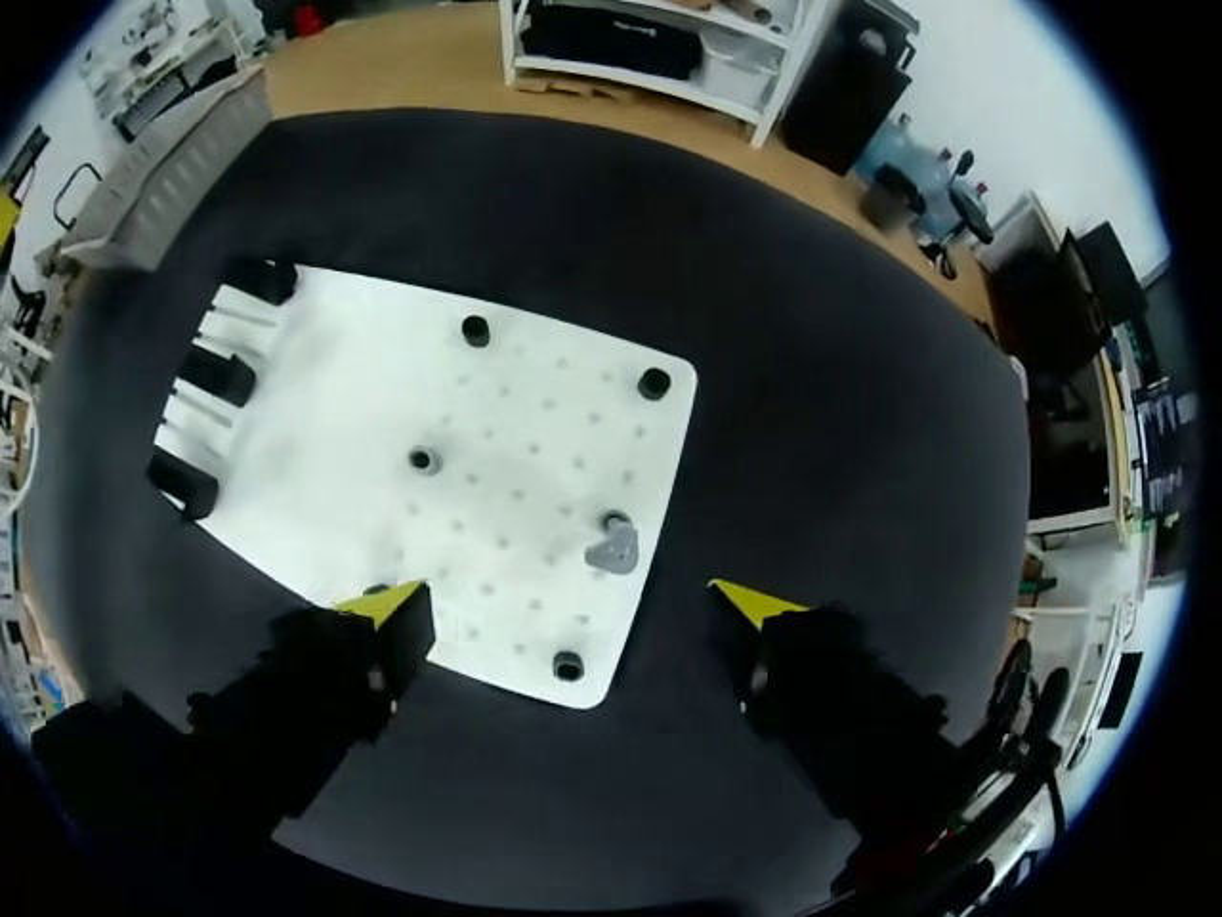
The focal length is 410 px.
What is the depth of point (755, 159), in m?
1.255
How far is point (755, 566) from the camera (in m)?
0.168
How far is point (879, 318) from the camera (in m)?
0.208
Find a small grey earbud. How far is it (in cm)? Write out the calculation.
Location: (611, 551)
Opposite edges: (603, 570), (631, 524)
Size in pixels = sqrt((631 - 603)^2 + (570 - 524)^2) = 54 px
True size: about 1.8 cm
Distance from the camera = focal length * true size / size in pixels = 410 * 1.8 / 54 = 13.7 cm
